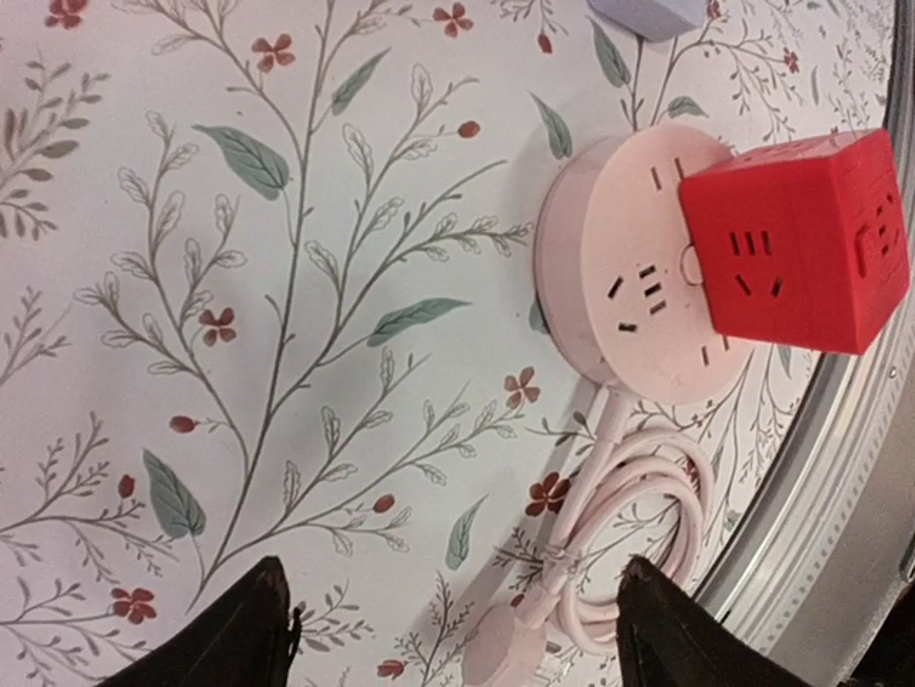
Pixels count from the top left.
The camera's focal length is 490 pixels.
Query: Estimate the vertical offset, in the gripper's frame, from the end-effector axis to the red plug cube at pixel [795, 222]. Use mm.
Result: Move 69 millimetres up.
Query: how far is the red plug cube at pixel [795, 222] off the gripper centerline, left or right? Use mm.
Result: 97 millimetres right, roughly.
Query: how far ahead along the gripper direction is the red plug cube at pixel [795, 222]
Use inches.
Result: About 2.2 inches.
